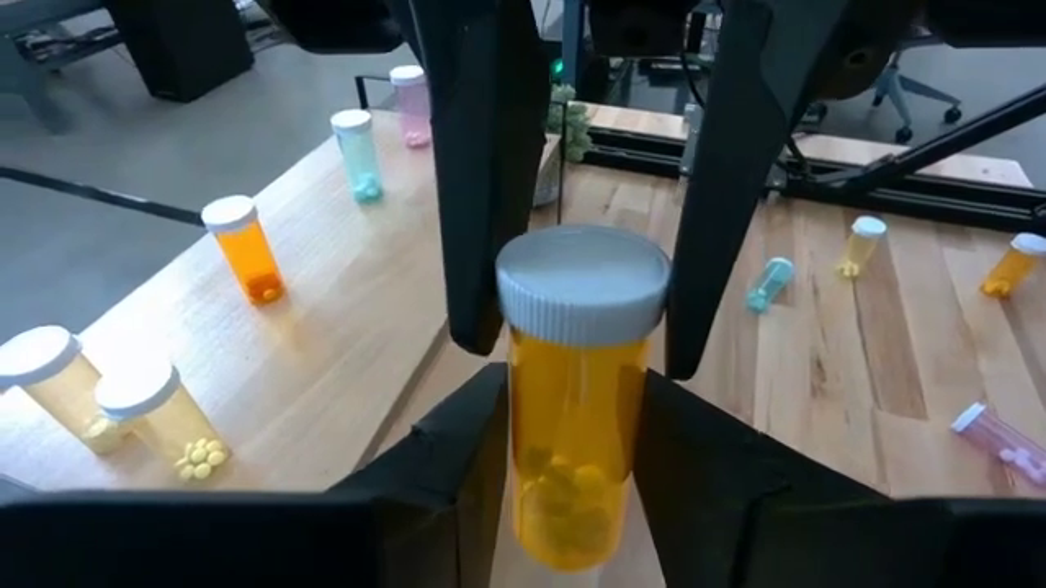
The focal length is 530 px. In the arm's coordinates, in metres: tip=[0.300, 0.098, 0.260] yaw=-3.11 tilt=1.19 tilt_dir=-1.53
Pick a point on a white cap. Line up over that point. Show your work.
White cap: at (582, 275)
Spot straight below the gripper: (575, 390)
Offset right in the picture ≈ 0.000 m
Offset up in the picture ≈ -0.003 m
Picture right, in the arm's axes = (cos(yaw), sin(yaw)) = (cos(-3.11), sin(-3.11)) = (-1.000, -0.032)
Picture up, in the arm's axes = (-sin(yaw), cos(yaw)) = (0.032, -1.000)
Move = offset right · picture right + offset up · picture up = 0.000 · (-1.000, -0.032) + (-0.003) · (0.032, -1.000) = (0.000, 0.003) m
New position = tip + move = (0.300, 0.098) + (0.000, 0.003) = (0.300, 0.101) m
Distance to move = √(0.000² + 0.003²) = 0.003 m
Lined up already (within 0.02 m)? 0.003 < 0.02, so yes
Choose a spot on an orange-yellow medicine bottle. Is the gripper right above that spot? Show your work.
Orange-yellow medicine bottle: at (231, 213)
Spot straight below the gripper: (575, 390)
Offset right in the picture ≈ -0.167 m
Offset up in the picture ≈ 0.169 m
Picture right, in the arm's axes = (cos(yaw), sin(yaw)) = (cos(-3.11), sin(-3.11)) = (-1.000, -0.032)
Picture up, in the arm's axes = (-sin(yaw), cos(yaw)) = (0.032, -1.000)
Move = offset right · picture right + offset up · picture up = -0.167 · (-1.000, -0.032) + 0.169 · (0.032, -1.000) = (0.172, -0.164) m
New position = tip + move = (0.300, 0.098) + (0.172, -0.164) = (0.472, -0.066) m
Distance to move = √(0.172² + (-0.164)²) = 0.238 m
Lined up (within 0.02 m)? 0.238 ≥ 0.02, so no
